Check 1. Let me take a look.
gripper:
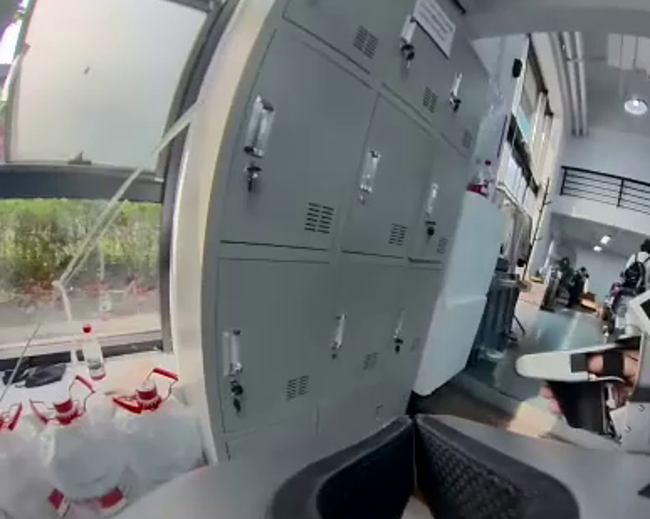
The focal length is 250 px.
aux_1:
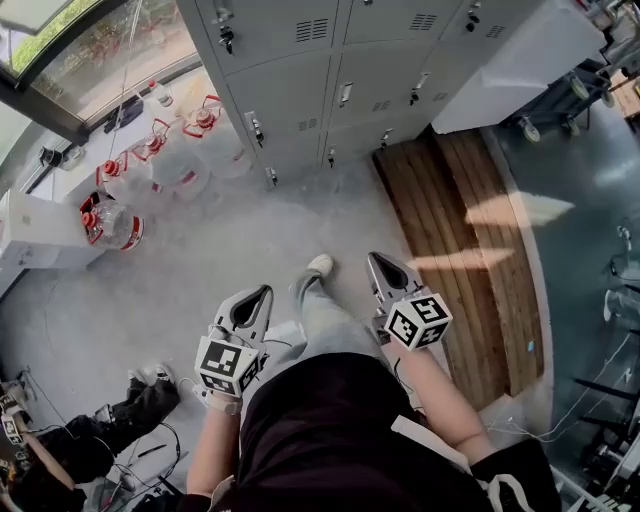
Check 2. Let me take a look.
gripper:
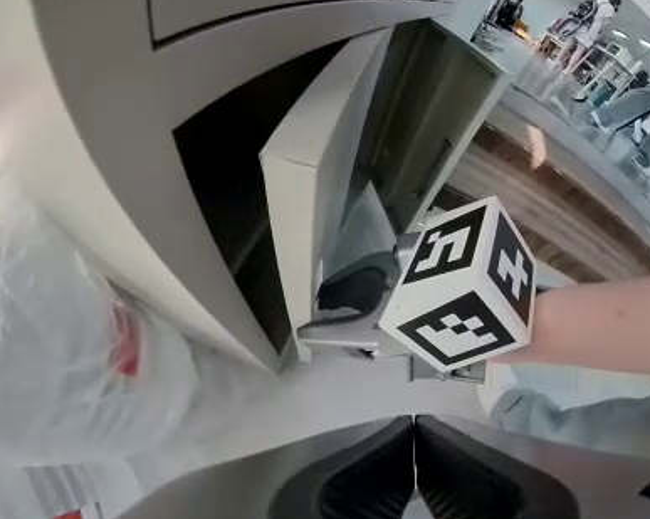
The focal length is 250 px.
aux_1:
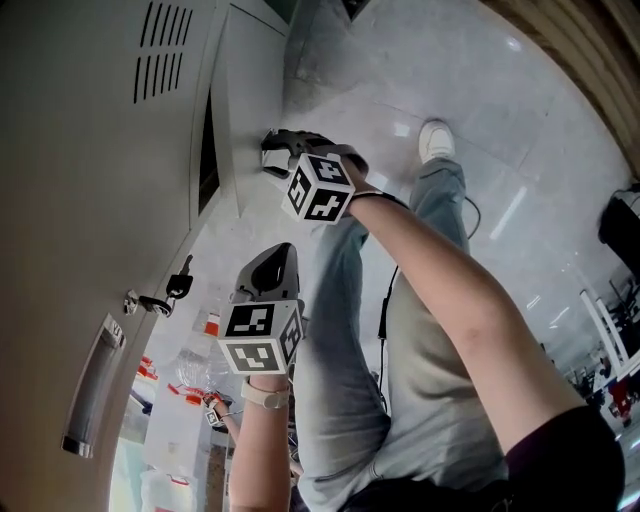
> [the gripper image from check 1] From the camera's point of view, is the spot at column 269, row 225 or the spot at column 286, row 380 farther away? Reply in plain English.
The spot at column 286, row 380 is further away.
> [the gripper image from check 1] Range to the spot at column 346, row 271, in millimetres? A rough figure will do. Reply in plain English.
About 672 mm.
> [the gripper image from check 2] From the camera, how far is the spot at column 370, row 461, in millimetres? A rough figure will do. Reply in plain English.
Depth: 66 mm.
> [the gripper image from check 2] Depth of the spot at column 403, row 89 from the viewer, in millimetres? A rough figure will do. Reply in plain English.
Somewhere near 510 mm.
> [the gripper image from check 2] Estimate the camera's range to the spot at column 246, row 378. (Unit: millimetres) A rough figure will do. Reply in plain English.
Looks like 480 mm.
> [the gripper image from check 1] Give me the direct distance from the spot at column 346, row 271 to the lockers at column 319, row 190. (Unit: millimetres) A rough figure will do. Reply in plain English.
It comes to 219 mm.
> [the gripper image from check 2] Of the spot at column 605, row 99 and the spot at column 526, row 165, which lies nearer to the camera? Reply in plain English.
Going with the spot at column 526, row 165.
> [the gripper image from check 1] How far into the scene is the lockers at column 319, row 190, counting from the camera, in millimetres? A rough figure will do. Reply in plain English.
I'd say 573 mm.
